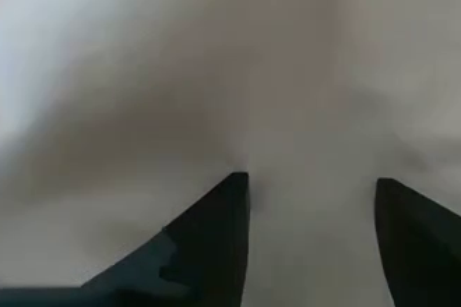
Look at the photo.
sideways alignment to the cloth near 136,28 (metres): left: 0.046
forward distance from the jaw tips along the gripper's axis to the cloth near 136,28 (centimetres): 2.2
